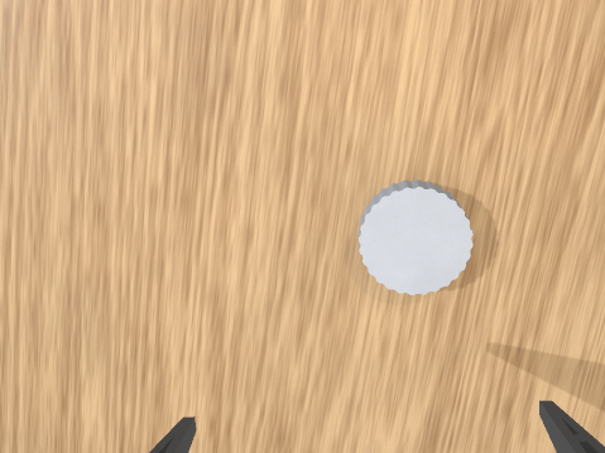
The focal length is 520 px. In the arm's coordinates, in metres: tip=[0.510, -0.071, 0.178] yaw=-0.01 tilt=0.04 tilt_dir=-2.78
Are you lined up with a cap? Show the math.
Cap: at (414, 237)
Where the gripper would land: (368, 270)
Error right in the picture ~ 0.021 m
Error up in the picture ~ 0.021 m
Picture right, in the arm's axes = (cos(yaw), sin(yaw)) = (cos(-0.01), sin(-0.01)) = (1.000, -0.010)
Picture up, in the arm's axes = (-sin(yaw), cos(yaw)) = (0.010, 1.000)
Move = error right * picture right + error up * picture up = 0.021 * (1.000, -0.010) + 0.021 * (0.010, 1.000) = (0.021, 0.021) m
New position = tip + move = (0.510, -0.071) + (0.021, 0.021) = (0.531, -0.050) m
Distance to move = sqrt(0.021**2 + 0.021**2) = 0.030 m
Lined up (within 0.02 m)? 0.030 >= 0.02, so no
